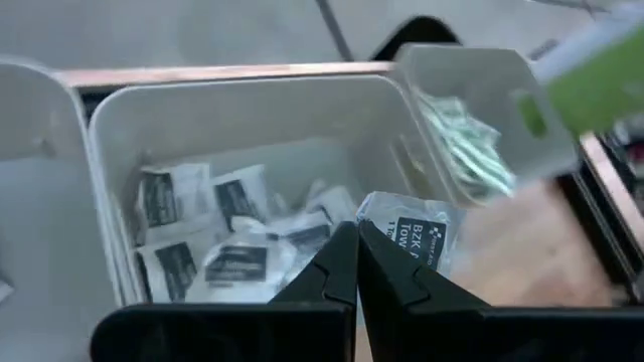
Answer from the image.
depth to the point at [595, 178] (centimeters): 46
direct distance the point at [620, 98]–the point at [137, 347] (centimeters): 41
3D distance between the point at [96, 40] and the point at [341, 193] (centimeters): 120
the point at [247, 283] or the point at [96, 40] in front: point at [247, 283]
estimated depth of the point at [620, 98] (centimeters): 30
